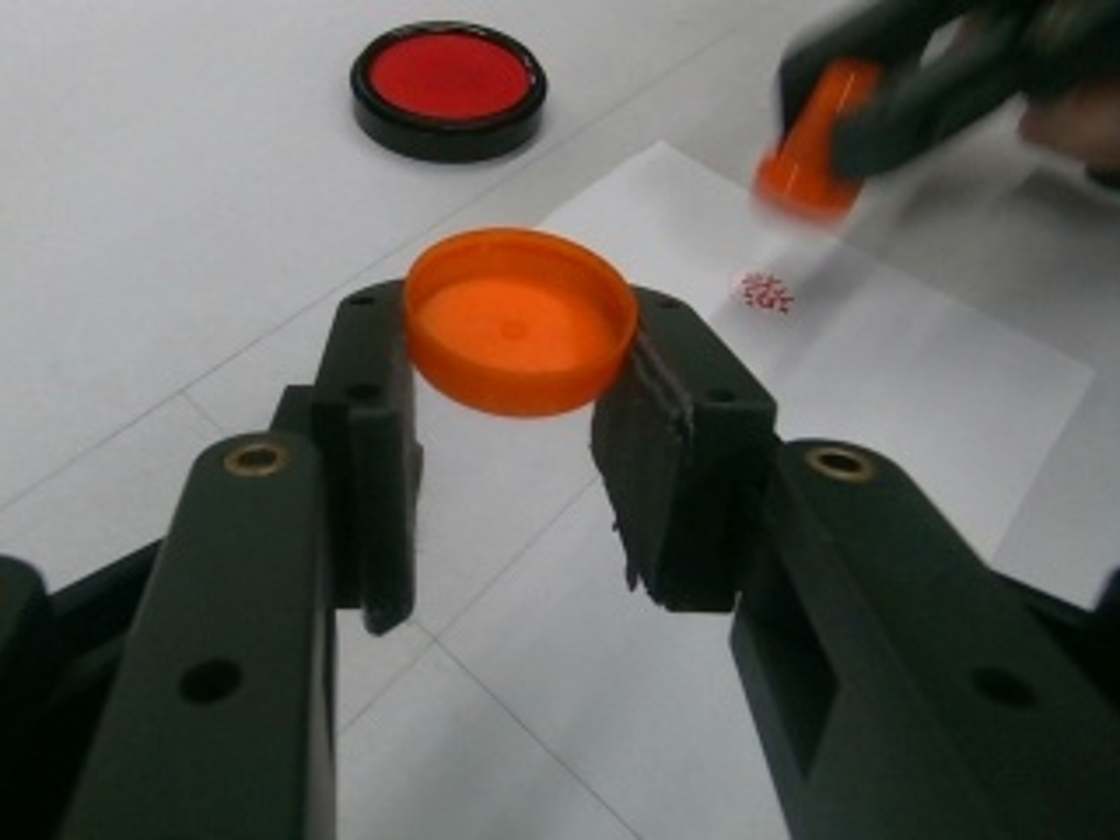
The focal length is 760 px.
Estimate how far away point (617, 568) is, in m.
0.169
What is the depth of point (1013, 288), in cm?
23.1
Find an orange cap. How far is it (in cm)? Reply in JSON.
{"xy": [519, 320], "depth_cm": 10.9}
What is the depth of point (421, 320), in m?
0.107
